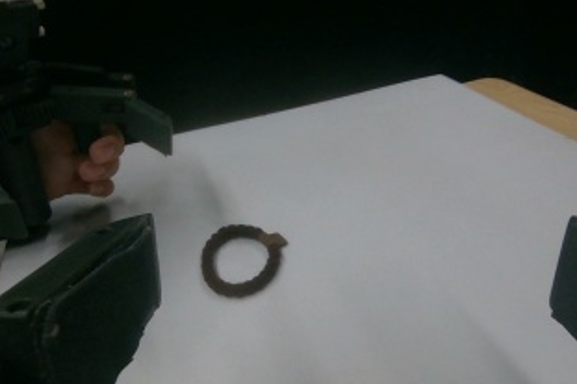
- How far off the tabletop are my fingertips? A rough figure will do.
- 13cm
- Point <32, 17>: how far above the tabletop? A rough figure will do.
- 16cm
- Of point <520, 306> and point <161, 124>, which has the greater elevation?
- point <161, 124>
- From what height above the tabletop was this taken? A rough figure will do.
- 20cm
